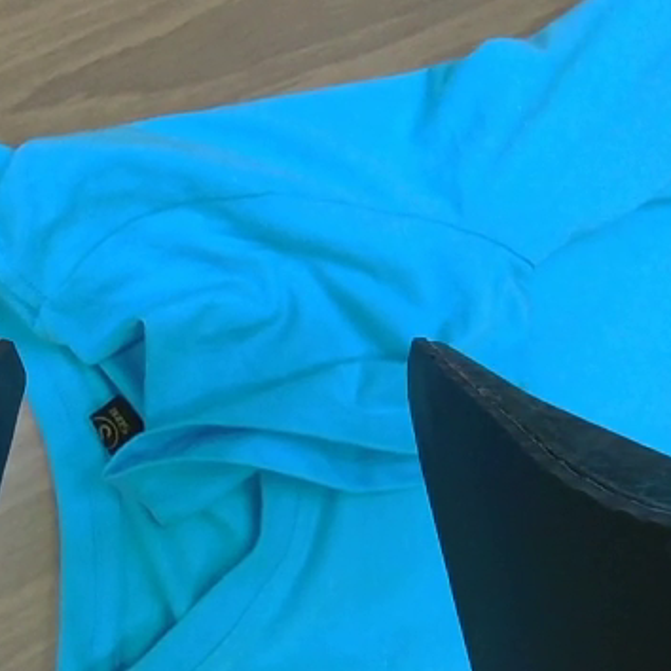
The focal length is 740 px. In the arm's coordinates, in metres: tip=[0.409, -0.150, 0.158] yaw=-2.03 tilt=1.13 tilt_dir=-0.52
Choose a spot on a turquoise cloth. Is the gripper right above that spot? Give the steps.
Turquoise cloth: pixel (598, 203)
Spot straight below the gripper: (185, 400)
Error right in the picture ≈ 0.177 m
Error up in the picture ≈ 0.084 m
Picture right, in the arm's axes = (cos(yaw), sin(yaw)) = (cos(-2.03), sin(-2.03)) = (-0.443, -0.896)
Picture up, in the arm's axes = (-sin(yaw), cos(yaw)) = (0.896, -0.443)
Move = error right × picture right + error up × picture up = 0.177 × (-0.443, -0.896) + 0.084 × (0.896, -0.443) = (-0.003, -0.196) m
Goal = tip + move = (0.409, -0.150) + (-0.003, -0.196) = (0.406, -0.346) m
Length of the move = √((-0.003)² + (-0.196)²) = 0.196 m
Lined up (within 0.02 m)? 0.196 ≥ 0.02, so no
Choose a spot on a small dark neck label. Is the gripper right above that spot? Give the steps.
Small dark neck label: pixel (116, 421)
Spot straight below the gripper: (185, 400)
Error right in the picture ≈ -0.026 m
Error up in the picture ≈ -0.007 m
Picture right, in the arm's axes = (cos(yaw), sin(yaw)) = (cos(-2.03), sin(-2.03)) = (-0.443, -0.896)
Picture up, in the arm's axes = (-sin(yaw), cos(yaw)) = (0.896, -0.443)
Move = error right × picture right + error up × picture up = -0.026 × (-0.443, -0.896) + (-0.007) × (0.896, -0.443) = (0.005, 0.026) m
Goal = tip + move = (0.409, -0.150) + (0.005, 0.026) = (0.414, -0.124) m
Length of the move = √(0.005² + 0.026²) = 0.026 m
Lined up (within 0.02 m)? 0.026 ≥ 0.02, so no
